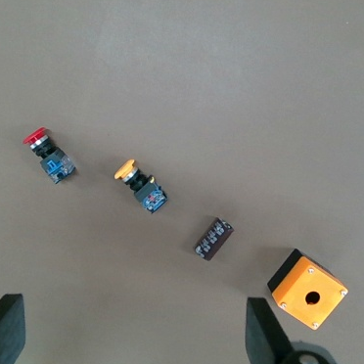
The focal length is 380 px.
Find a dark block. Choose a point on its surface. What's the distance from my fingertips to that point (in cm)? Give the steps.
Where the fingertips would meet: at (138, 306), depth ≈ 16.4 cm
Dark block: at (213, 238), depth ≈ 56.7 cm
Forward = object depth − fingertip depth = 56.7 − 16.4 = 40.3 cm
Right of the fingertips ≈ 8.4 cm
Down from the fingertips ≈ 4.4 cm
Distance = √(forward² + right² + down²) = √(40.3² + 8.4² + 4.4²) = 41.4 cm
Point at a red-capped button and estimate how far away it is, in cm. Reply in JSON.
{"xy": [50, 156], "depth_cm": 53.8}
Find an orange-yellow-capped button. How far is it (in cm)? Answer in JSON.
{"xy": [141, 184], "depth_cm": 55.2}
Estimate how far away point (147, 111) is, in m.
0.558
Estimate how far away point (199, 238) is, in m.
0.592
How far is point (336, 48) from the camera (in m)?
0.538
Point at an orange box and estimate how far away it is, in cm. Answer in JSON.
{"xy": [307, 289], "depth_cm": 53.8}
